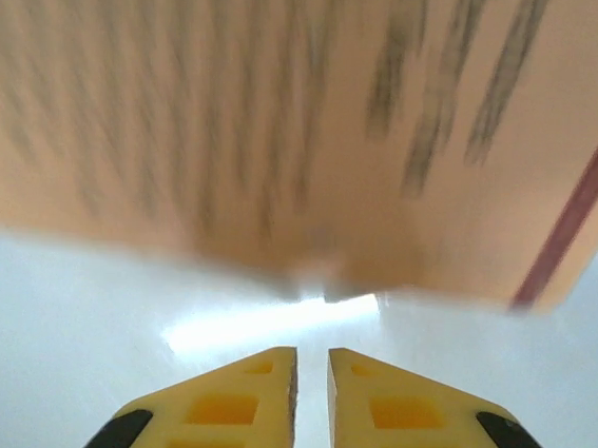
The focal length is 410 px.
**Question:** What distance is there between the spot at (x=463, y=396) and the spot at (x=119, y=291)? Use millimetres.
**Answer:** Estimated: 79 millimetres.

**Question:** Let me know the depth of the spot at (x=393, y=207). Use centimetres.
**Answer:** 6.7 centimetres or so.

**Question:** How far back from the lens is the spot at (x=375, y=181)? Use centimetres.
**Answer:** Estimated at 6.5 centimetres.

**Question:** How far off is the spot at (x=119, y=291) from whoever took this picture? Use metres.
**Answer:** Approximately 0.101 metres.

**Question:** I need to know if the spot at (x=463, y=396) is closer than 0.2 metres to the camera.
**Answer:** Yes

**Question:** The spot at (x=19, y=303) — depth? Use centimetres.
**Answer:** The spot at (x=19, y=303) sits about 10.4 centimetres away.

